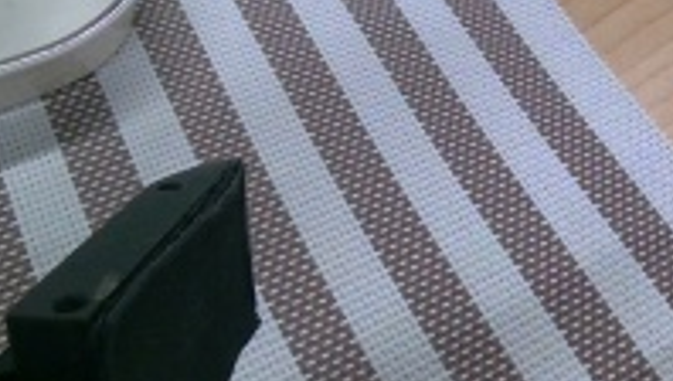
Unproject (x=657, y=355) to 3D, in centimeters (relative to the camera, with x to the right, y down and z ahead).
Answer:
(6.1, 3.2, 13.3)

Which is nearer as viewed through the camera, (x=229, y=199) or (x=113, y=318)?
(x=113, y=318)

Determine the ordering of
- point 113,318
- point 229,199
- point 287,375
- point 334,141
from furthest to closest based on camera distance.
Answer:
1. point 334,141
2. point 287,375
3. point 229,199
4. point 113,318

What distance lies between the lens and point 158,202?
0.288 feet

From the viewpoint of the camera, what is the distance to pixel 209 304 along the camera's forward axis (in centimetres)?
8.8

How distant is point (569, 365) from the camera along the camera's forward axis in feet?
0.44

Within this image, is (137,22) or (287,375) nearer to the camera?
(287,375)

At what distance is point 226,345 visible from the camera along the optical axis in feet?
0.31

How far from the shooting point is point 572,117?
16.0 centimetres

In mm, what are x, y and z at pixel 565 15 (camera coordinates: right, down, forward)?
(57, -43, 175)

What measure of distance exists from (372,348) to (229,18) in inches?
3.30

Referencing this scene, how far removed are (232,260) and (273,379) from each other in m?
0.05

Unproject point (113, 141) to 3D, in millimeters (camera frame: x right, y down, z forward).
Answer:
(-44, -10, 158)

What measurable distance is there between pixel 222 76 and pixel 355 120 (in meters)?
0.03

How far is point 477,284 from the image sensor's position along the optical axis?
0.14 m

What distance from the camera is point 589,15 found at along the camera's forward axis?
0.573 ft

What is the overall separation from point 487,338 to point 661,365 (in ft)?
0.11

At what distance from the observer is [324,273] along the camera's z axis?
143 millimetres

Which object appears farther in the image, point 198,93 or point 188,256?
point 198,93

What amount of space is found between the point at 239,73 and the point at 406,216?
50 mm

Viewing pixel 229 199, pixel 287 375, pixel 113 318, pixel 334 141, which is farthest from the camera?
pixel 334 141

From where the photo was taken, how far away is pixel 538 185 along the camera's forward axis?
151 millimetres

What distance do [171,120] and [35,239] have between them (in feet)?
0.11
